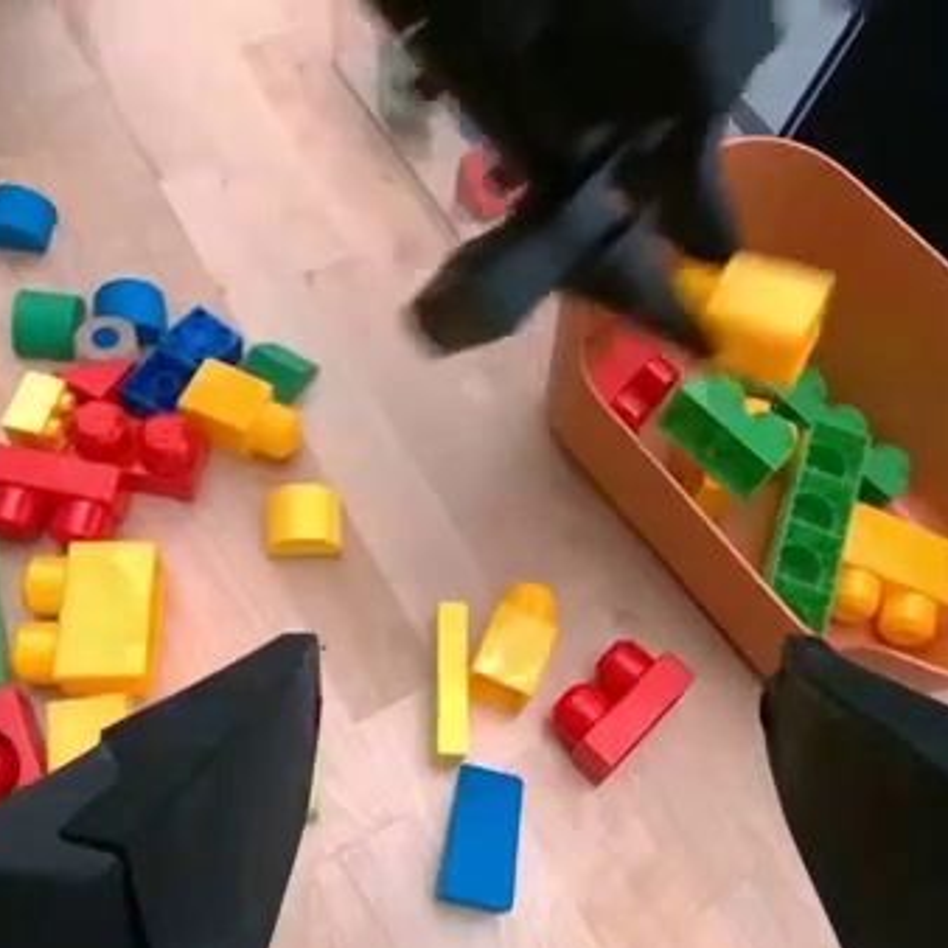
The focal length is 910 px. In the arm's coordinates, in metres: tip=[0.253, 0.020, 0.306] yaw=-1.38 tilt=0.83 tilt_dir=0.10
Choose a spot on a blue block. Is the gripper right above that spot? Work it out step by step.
Blue block: at (475, 884)
Going straight down, the gripper lands at: (414, 882)
Error right in the picture ≈ 0.025 m
Error up in the picture ≈ -0.003 m
Picture right, in the arm's axes = (cos(yaw), sin(yaw)) = (cos(-1.38), sin(-1.38)) = (0.190, -0.982)
Picture up, in the arm's axes = (-sin(yaw), cos(yaw)) = (0.982, 0.190)
Move = error right × picture right + error up × picture up = 0.025 × (0.190, -0.982) + (-0.003) × (0.982, 0.190) = (0.002, -0.025) m
New position = tip + move = (0.253, 0.020) + (0.002, -0.025) = (0.255, -0.005) m
Length of the move = √(0.002² + (-0.025)²) = 0.025 m
Lined up (within 0.02 m)? 0.025 ≥ 0.02, so no
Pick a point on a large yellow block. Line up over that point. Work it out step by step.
Large yellow block: at (520, 640)
Going straight down, the gripper lands at: (414, 882)
Error right in the picture ≈ 0.045 m
Error up in the picture ≈ 0.103 m
Picture right, in the arm's axes = (cos(yaw), sin(yaw)) = (cos(-1.38), sin(-1.38)) = (0.190, -0.982)
Picture up, in the arm's axes = (-sin(yaw), cos(yaw)) = (0.982, 0.190)
Move = error right × picture right + error up × picture up = 0.045 × (0.190, -0.982) + 0.103 × (0.982, 0.190) = (0.110, -0.025) m
New position = tip + move = (0.253, 0.020) + (0.110, -0.025) = (0.363, -0.005) m
Length of the move = √(0.110² + (-0.025)²) = 0.113 m
Lined up before moving (within 0.02 m)? 0.113 ≥ 0.02, so no
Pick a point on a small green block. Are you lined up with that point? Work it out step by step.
Small green block: at (276, 363)
Going straight down, the gripper lands at: (414, 882)
Error right in the picture ≈ -0.081 m
Error up in the picture ≈ 0.252 m
Picture right, in the arm's axes = (cos(yaw), sin(yaw)) = (cos(-1.38), sin(-1.38)) = (0.190, -0.982)
Picture up, in the arm's axes = (-sin(yaw), cos(yaw)) = (0.982, 0.190)
Move = error right × picture right + error up × picture up = -0.081 × (0.190, -0.982) + 0.252 × (0.982, 0.190) = (0.232, 0.127) m
New position = tip + move = (0.253, 0.020) + (0.232, 0.127) = (0.485, 0.147) m
Length of the move = √(0.232² + 0.127²) = 0.264 m
Lined up (within 0.02 m)? 0.264 ≥ 0.02, so no
